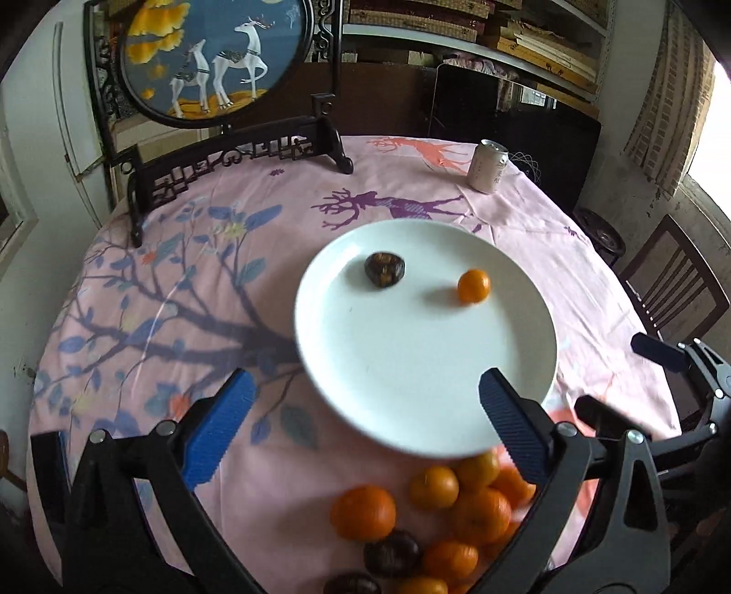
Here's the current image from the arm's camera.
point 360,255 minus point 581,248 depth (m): -0.07
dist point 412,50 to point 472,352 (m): 1.23
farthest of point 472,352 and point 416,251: point 416,251
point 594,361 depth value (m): 0.25
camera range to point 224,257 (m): 0.31
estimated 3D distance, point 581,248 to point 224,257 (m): 0.54
